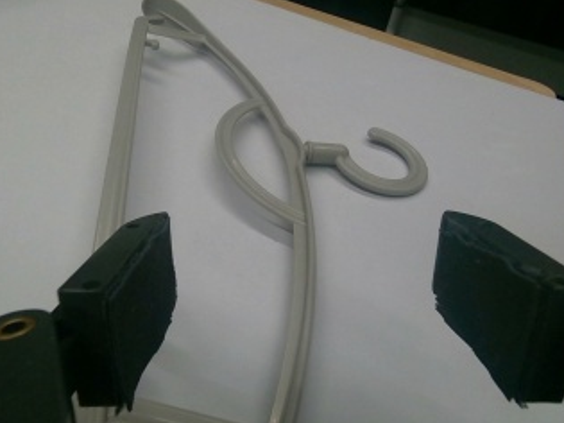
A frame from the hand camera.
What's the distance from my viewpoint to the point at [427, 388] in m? 0.155 m.
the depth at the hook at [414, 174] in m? 0.251 m.
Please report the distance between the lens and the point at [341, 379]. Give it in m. 0.151 m.
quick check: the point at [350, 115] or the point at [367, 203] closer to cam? The point at [367, 203].
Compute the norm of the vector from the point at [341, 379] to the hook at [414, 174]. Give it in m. 0.147 m.
